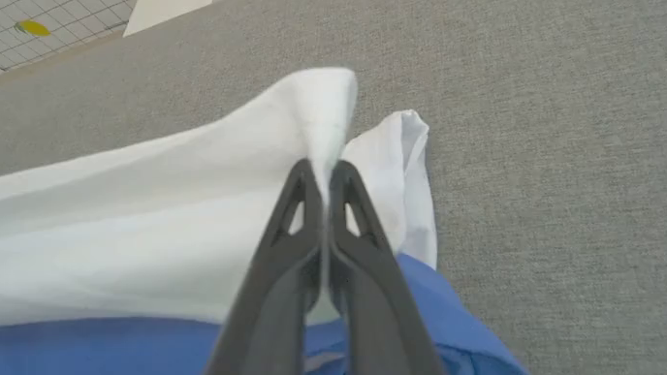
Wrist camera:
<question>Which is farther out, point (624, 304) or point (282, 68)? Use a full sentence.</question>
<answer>Between point (624, 304) and point (282, 68), the more distant from the lens is point (282, 68).</answer>
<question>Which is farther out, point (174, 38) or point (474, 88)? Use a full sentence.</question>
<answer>Between point (174, 38) and point (474, 88), the more distant from the lens is point (174, 38).</answer>
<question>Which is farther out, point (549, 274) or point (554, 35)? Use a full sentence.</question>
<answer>Between point (549, 274) and point (554, 35), the more distant from the lens is point (554, 35).</answer>
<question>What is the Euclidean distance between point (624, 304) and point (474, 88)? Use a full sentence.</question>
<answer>Point (624, 304) and point (474, 88) sit about 0.110 meters from each other.</answer>
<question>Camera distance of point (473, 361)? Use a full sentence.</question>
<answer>Point (473, 361) appears at a camera distance of 0.150 meters.</answer>
